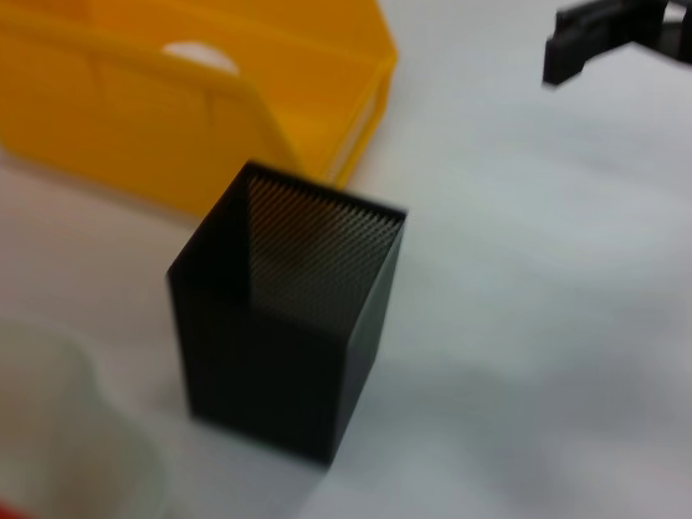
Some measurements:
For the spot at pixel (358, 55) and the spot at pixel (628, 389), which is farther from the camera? the spot at pixel (358, 55)
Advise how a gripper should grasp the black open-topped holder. Gently pinch one wall at the rim
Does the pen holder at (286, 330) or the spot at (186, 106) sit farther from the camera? the spot at (186, 106)
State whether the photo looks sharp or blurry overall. Blurry
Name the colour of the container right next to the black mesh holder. Yellow-orange
